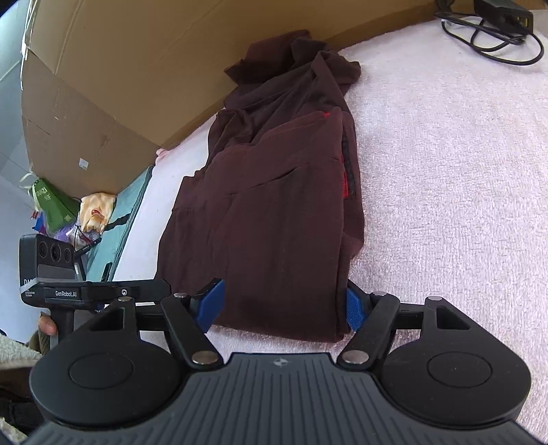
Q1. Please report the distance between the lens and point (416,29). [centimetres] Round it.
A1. 23 cm.

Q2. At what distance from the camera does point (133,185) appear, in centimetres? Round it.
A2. 75 cm.

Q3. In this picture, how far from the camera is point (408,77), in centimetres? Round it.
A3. 21 cm.

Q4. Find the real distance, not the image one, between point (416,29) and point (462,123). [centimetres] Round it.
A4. 20 cm.

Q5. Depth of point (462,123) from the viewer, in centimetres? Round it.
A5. 15 cm.

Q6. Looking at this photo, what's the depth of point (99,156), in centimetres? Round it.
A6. 66 cm.

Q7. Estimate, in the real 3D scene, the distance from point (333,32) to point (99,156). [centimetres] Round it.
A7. 77 cm.

